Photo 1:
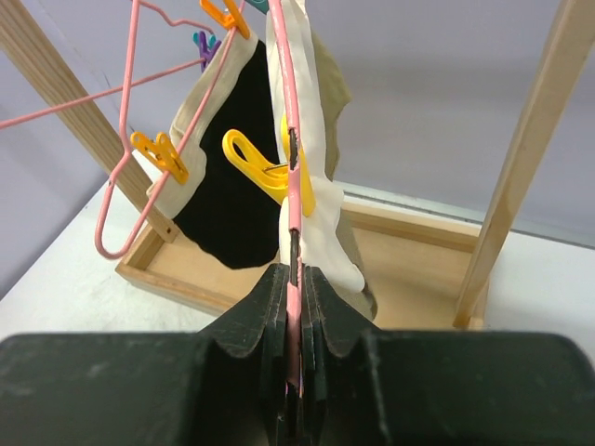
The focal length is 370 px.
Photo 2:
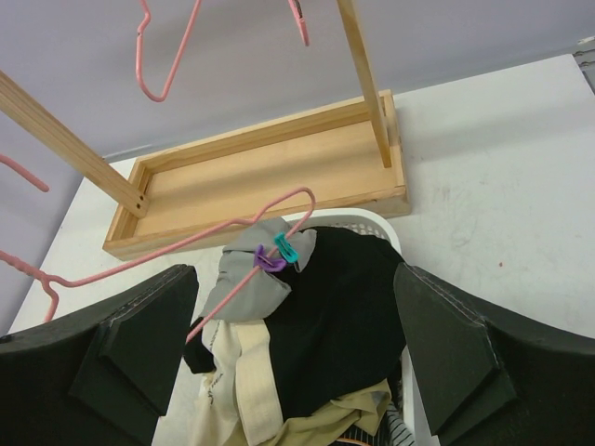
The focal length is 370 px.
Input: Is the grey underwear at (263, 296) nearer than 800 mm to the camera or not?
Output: Yes
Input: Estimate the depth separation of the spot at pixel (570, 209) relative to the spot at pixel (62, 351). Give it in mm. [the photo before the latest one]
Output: 523 mm
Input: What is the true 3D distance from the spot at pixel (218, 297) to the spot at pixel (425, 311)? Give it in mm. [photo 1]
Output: 306 mm
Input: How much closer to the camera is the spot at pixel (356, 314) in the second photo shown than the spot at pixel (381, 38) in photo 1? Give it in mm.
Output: 121 mm
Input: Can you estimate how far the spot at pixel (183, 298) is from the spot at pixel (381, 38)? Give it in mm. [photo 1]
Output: 477 mm
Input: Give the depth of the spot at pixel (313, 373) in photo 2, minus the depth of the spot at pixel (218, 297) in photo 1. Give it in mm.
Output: -219 mm
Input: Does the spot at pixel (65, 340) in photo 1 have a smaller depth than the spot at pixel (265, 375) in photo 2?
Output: Yes
